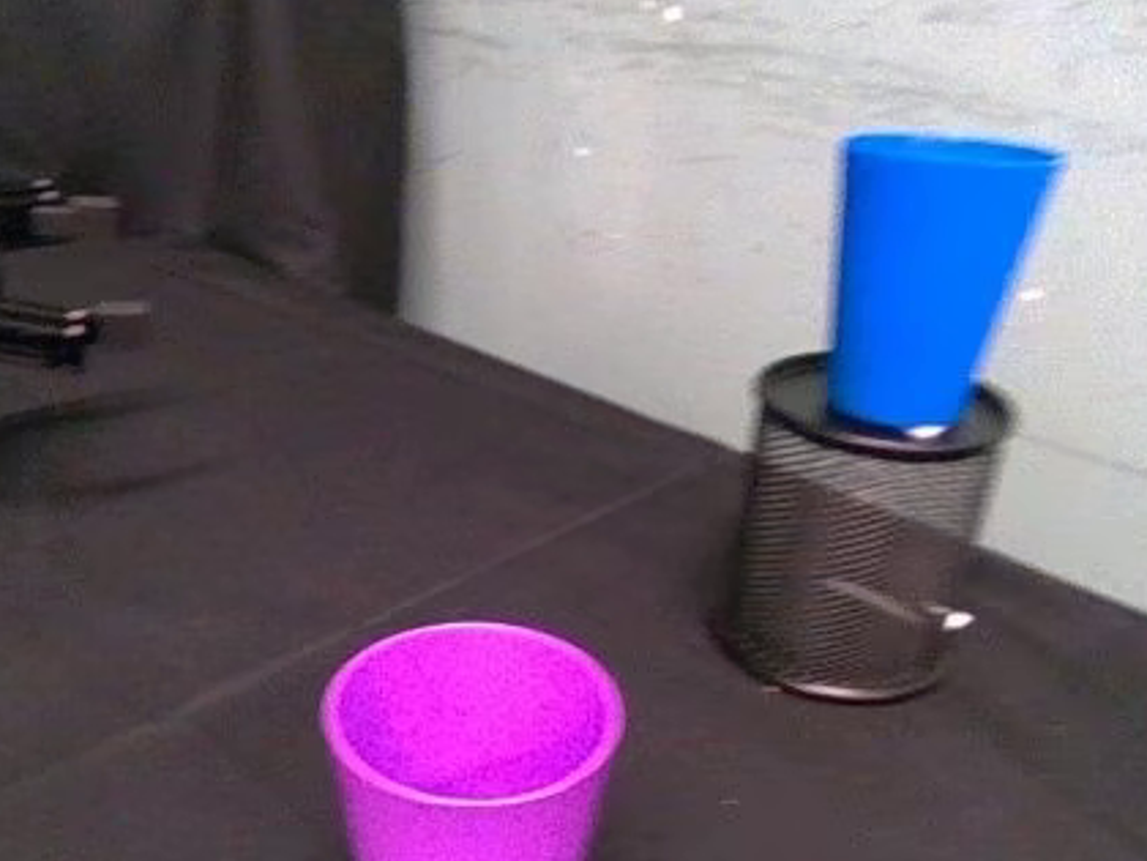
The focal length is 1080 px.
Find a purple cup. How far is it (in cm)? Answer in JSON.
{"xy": [473, 733], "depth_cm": 27.7}
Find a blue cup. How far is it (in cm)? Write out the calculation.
Pixel: (943, 214)
Opposite edges: (836, 277), (1008, 288)
Apparent span = sqrt((1008 - 836)^2 + (288 - 277)^2) = 172 px
Real span ≈ 4.9 cm
Depth = focal length * real span / apparent span = 1080 * 4.9 / 172 = 30.8 cm
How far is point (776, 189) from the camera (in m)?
0.786
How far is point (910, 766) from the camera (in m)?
0.345
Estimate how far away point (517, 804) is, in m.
0.206
